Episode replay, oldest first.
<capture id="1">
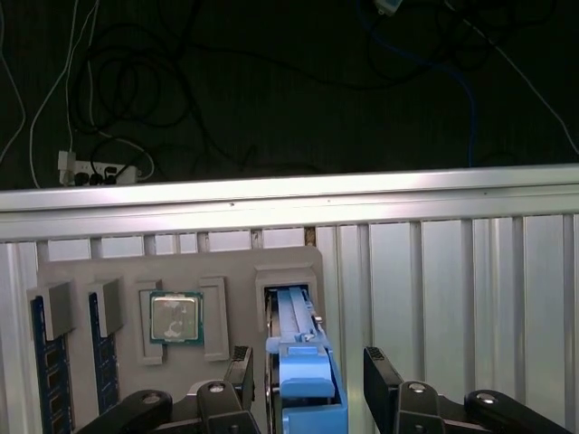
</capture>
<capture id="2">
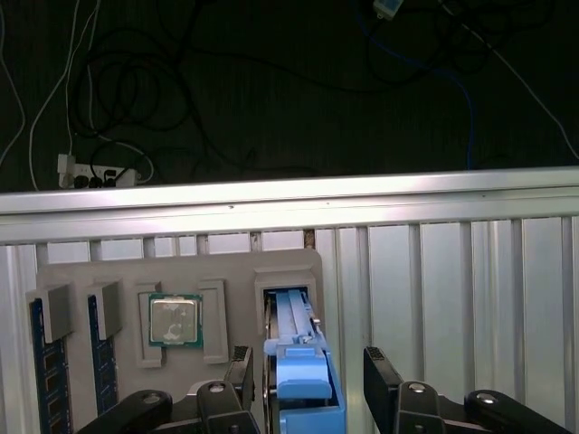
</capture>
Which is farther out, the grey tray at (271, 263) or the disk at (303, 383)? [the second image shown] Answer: the grey tray
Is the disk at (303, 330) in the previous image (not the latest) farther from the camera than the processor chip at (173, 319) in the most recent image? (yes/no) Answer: no
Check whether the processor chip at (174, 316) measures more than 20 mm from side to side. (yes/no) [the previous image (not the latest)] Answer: yes
